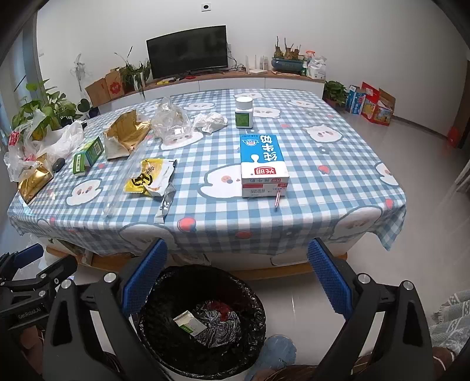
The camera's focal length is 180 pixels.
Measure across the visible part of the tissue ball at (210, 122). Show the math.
Real size ≈ 8.2 cm
Edge pixels: (192, 125), (227, 121)
Size in the image = √((227 - 192)² + (125 - 121)²) = 35 px
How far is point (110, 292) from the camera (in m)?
0.05
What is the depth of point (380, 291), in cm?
5.0
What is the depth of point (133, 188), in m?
0.26
